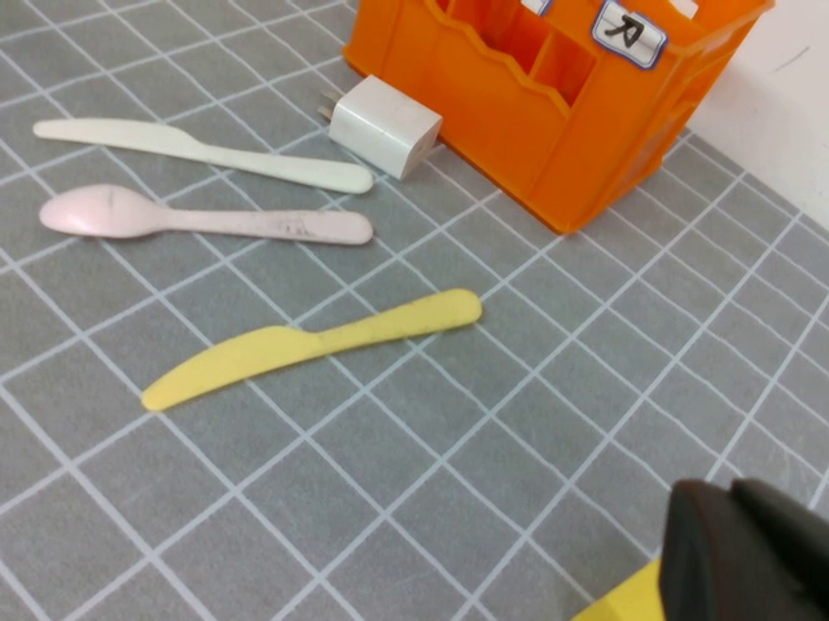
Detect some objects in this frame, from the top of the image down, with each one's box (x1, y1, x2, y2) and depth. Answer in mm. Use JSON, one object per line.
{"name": "orange plastic crate", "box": [345, 0, 773, 233], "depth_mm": 442}
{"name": "white power adapter", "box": [319, 76, 442, 180], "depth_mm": 457}
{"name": "white knife", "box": [34, 118, 373, 194], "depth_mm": 432}
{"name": "pink spoon", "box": [40, 185, 373, 245], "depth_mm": 376}
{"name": "yellow object", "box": [142, 289, 482, 411], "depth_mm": 362}

